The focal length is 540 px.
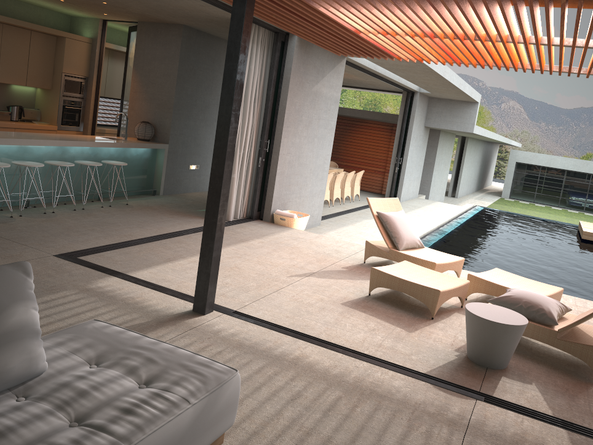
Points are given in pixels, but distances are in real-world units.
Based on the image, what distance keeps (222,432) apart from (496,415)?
1.84 metres

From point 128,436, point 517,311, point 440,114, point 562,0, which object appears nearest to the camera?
point 128,436

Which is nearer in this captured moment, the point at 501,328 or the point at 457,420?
the point at 457,420

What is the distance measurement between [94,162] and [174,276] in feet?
10.6

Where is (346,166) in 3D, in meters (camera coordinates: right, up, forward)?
(1.99, 2.22, 21.43)

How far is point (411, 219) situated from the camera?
13.2 metres

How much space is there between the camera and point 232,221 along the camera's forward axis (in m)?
8.17

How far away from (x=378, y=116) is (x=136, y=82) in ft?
32.1

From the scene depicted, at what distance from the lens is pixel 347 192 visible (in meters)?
14.0

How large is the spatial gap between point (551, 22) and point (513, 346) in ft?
9.22

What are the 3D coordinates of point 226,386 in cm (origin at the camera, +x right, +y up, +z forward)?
(-33, -76, 261)

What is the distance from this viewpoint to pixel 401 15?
519 cm

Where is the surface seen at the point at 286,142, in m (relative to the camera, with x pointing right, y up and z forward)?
(-0.16, 1.27, 8.58)

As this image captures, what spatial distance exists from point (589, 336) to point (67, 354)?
4.09 m

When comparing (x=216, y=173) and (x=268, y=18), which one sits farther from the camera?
(x=268, y=18)

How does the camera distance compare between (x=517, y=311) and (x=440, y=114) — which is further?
(x=440, y=114)

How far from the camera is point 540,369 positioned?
443cm

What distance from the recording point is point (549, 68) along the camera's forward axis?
684 centimetres

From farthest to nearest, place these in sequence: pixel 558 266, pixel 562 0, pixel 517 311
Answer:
pixel 558 266, pixel 517 311, pixel 562 0

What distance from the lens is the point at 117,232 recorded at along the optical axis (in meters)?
6.55

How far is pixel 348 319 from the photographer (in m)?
4.89

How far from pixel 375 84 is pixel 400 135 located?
1714 millimetres

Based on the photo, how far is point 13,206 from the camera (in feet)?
23.1
